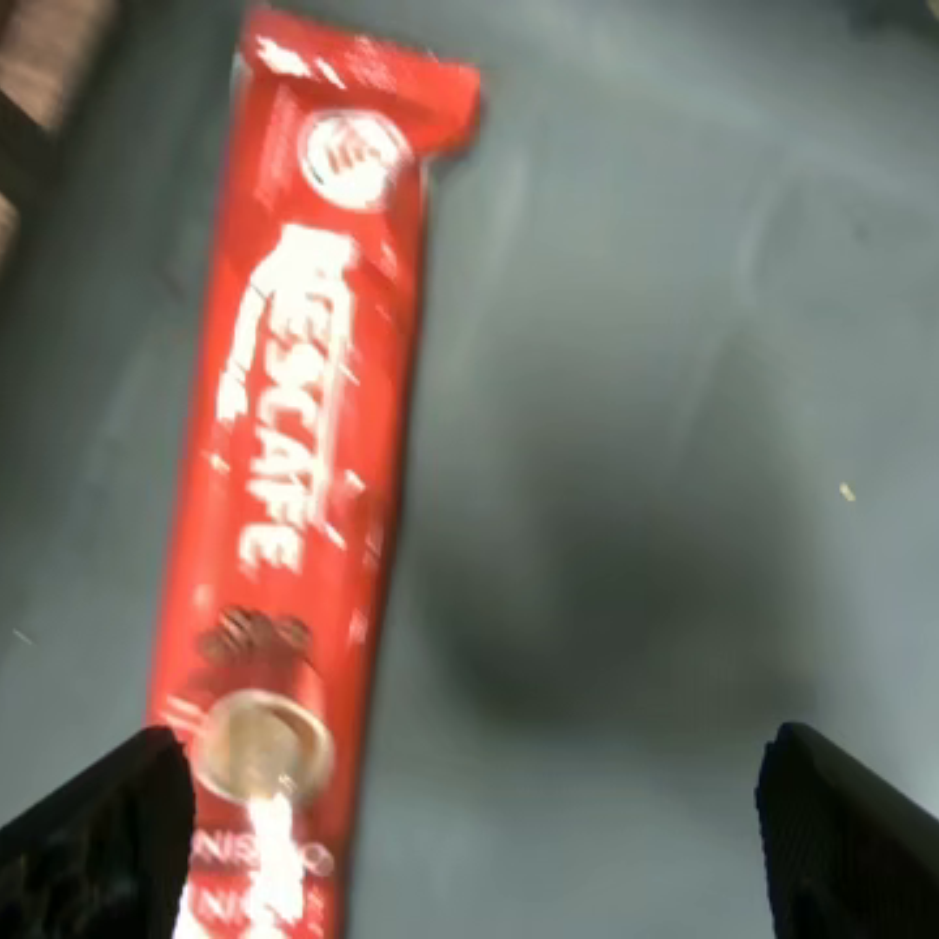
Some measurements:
To line the gripper up with the red packet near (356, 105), it needs to move 1.7 centimeters to the left.
The remaining forward travel before the fingers are even with the red packet is 6.2 centimeters.
